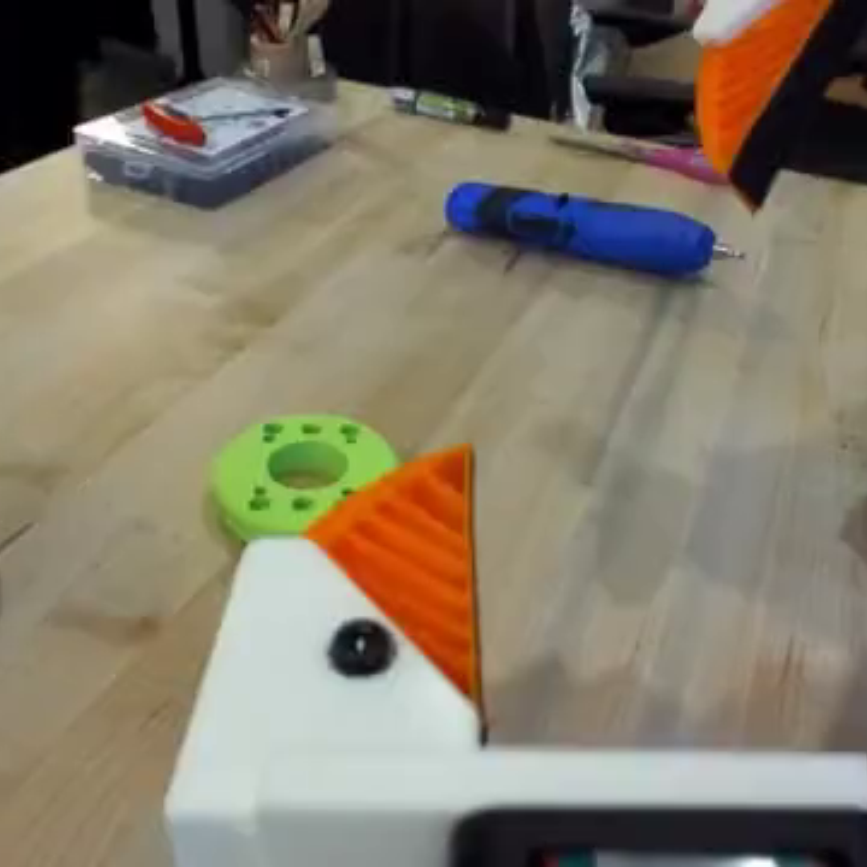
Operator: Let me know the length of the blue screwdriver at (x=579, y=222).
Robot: Looks like 8.3 in.
